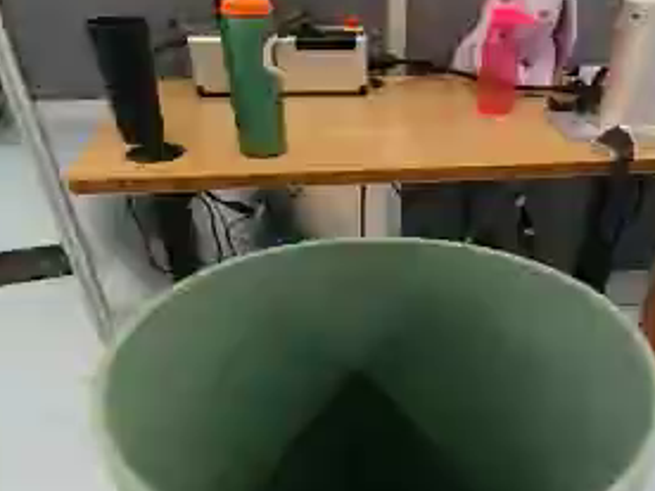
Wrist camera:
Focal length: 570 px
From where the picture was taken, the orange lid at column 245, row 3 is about 89 cm away.
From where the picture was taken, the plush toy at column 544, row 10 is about 121 cm away.
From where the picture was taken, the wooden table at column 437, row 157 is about 96 cm away.
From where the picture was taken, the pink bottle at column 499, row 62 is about 112 cm away.
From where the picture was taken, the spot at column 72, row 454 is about 134 cm away.
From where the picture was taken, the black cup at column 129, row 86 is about 100 cm away.
